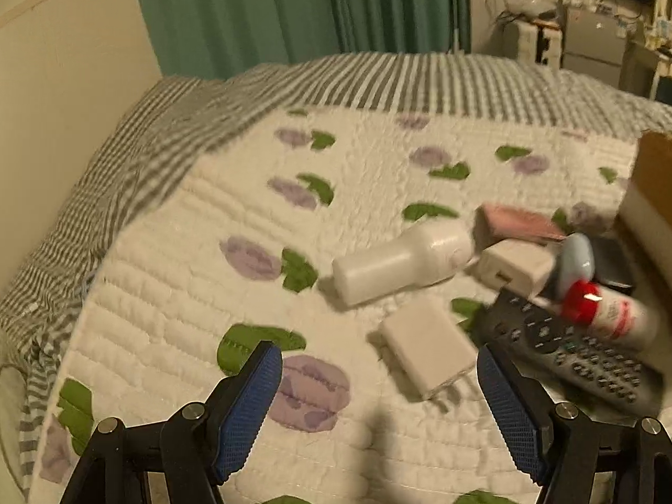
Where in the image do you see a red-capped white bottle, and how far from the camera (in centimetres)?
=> column 611, row 315, 17 cm
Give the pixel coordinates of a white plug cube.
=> column 517, row 265
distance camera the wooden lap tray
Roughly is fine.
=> no wooden lap tray visible
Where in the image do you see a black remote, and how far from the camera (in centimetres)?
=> column 569, row 349, 17 cm
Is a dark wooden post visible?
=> no
